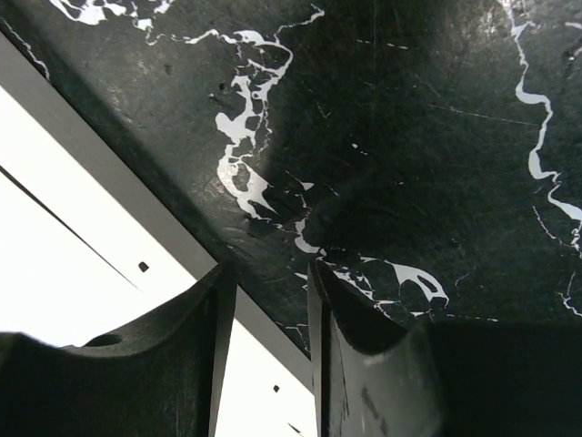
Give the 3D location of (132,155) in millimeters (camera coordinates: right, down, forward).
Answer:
(-57, -23, 141)

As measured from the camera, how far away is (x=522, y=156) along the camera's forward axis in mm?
108

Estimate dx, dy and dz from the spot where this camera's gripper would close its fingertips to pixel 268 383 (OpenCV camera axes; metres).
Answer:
(-0.003, 0.066, 0.054)

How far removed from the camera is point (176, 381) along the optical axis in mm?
73

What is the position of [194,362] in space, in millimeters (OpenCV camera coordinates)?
(-22, 32, 87)

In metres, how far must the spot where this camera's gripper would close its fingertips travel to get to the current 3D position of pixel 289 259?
0.012

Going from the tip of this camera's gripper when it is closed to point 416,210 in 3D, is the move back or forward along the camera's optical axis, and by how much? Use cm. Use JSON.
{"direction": "back", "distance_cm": 2.1}

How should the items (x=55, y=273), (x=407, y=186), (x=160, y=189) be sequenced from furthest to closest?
(x=55, y=273) > (x=160, y=189) > (x=407, y=186)

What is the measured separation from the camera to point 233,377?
0.679ft

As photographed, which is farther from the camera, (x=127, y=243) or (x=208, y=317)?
(x=127, y=243)

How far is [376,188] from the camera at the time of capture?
0.126 m

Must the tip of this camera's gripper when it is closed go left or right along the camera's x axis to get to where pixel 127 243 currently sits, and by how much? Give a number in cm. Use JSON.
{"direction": "left", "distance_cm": 5.5}

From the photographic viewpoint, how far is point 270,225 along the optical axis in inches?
5.82

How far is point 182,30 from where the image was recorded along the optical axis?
107 mm

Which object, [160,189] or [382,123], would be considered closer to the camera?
[382,123]

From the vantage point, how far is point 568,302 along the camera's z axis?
14.0cm

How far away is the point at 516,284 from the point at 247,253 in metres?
0.101

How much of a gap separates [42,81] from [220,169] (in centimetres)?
6.3

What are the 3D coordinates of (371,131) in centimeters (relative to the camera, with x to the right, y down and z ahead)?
(2.3, -2.5, 11.4)

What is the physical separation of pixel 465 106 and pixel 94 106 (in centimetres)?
11.5

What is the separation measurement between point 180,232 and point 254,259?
3.2 cm

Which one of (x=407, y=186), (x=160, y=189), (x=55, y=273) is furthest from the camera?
(x=55, y=273)

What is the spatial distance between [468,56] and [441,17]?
0.039 ft

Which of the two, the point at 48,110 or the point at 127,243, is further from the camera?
the point at 127,243

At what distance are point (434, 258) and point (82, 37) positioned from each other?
5.25 inches

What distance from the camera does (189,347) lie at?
0.271 feet

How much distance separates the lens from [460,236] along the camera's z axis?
0.430 feet
